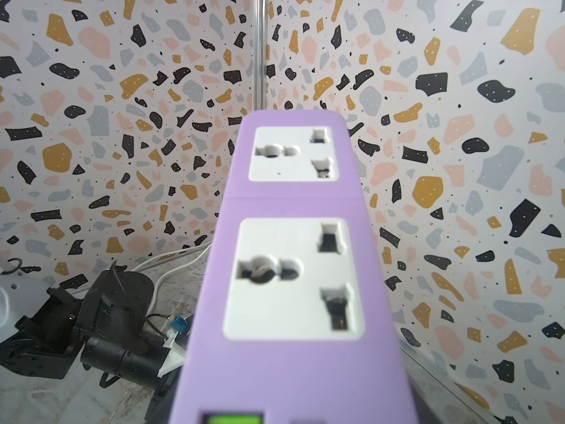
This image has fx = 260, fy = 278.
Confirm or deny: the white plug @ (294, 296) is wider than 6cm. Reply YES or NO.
NO
